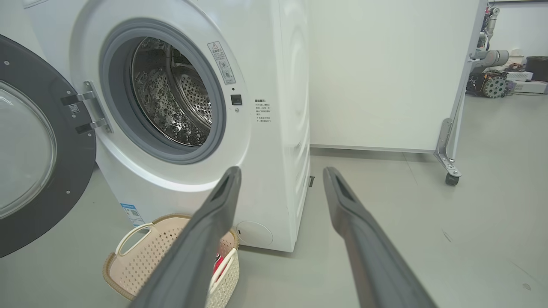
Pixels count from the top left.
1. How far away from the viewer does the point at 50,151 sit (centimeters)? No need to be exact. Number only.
44
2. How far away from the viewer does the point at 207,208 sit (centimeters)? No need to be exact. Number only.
8
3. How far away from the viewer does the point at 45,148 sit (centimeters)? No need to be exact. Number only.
43
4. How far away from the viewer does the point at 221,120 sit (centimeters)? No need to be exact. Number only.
47
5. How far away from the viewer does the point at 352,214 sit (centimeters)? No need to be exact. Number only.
8
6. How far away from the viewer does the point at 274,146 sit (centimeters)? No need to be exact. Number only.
45
